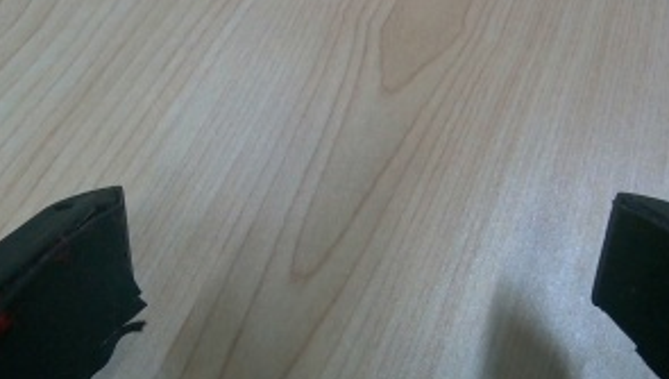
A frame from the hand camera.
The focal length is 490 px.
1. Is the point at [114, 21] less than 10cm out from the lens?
No.
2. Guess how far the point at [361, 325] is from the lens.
Around 10.8cm.
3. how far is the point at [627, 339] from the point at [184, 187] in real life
Around 10.7cm.
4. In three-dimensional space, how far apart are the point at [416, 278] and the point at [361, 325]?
Around 1.7cm.
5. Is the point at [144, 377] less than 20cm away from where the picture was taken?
Yes.
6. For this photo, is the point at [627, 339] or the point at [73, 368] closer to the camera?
The point at [73, 368].
